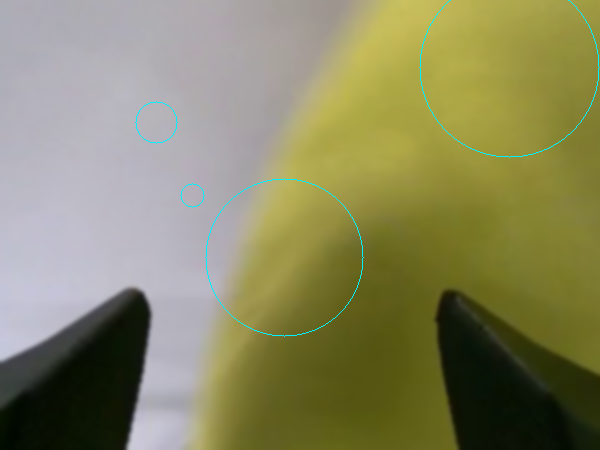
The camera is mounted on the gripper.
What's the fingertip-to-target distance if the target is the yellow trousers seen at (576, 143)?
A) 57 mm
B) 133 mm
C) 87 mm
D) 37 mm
B) 133 mm
